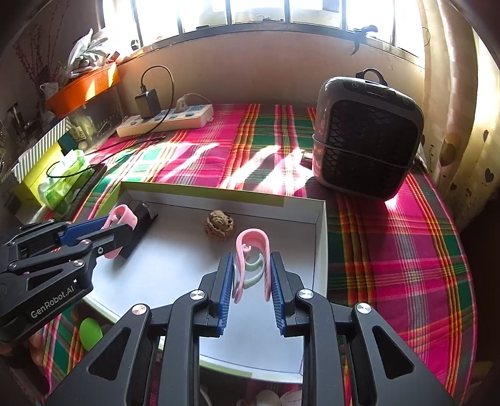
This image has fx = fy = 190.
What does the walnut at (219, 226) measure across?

2.7 centimetres

